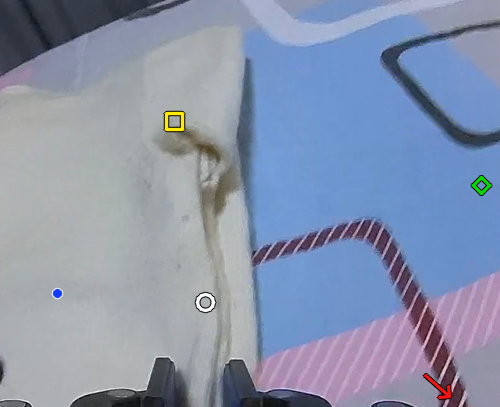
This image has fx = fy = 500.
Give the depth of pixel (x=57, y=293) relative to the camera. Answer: about 17.6 cm
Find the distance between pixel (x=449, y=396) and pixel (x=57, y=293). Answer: about 14.5 cm
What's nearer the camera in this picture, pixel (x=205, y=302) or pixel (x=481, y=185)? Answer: pixel (x=205, y=302)
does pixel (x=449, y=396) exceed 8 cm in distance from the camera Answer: yep
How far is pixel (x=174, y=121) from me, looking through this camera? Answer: about 20.7 cm
